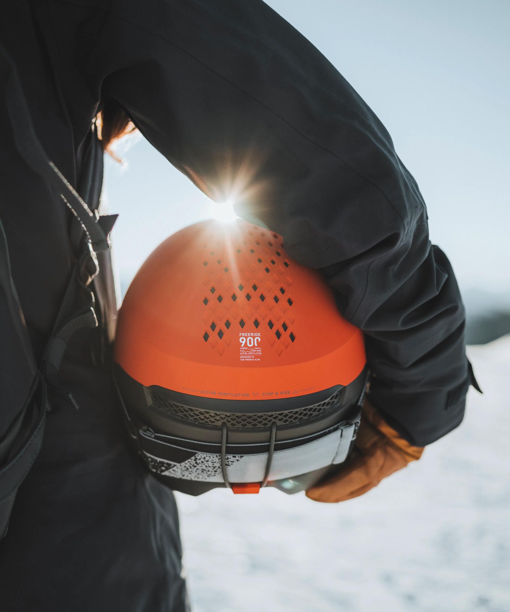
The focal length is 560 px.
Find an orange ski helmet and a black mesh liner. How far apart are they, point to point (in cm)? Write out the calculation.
Orange ski helmet: pixel (235, 363), depth ≈ 42.1 cm
Black mesh liner: pixel (243, 418), depth ≈ 44.5 cm
Offset across the image ≈ 4.6 cm
Depth offset = 44.5 - 42.1 = 2.4 cm
Distance = sqrt(offset across the image^2 + depth offset^2) = sqrt(4.6^2 + 2.4^2) = 5.2 cm
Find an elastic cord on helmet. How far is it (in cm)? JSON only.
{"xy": [224, 455], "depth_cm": 45.2}
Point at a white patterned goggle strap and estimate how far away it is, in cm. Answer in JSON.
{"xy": [245, 456], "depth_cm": 45.5}
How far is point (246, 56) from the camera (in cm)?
34.8
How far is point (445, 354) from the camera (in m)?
0.483
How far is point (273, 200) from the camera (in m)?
0.389
